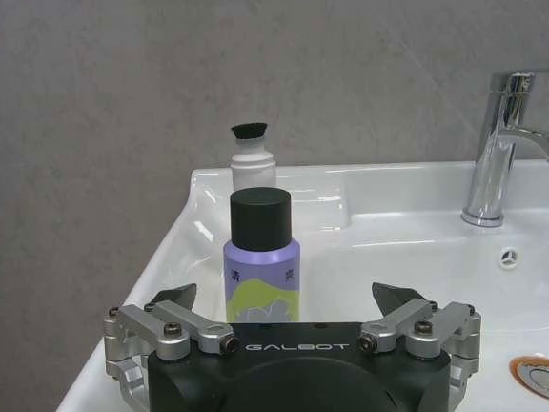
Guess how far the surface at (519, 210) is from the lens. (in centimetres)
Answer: 54.4
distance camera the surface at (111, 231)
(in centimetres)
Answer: 56.0
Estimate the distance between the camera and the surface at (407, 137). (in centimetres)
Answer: 54.3
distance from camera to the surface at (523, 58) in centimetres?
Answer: 52.0
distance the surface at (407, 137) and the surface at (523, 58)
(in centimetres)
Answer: 18.7
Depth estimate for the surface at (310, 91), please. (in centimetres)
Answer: 51.6
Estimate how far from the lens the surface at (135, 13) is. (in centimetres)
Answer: 47.5
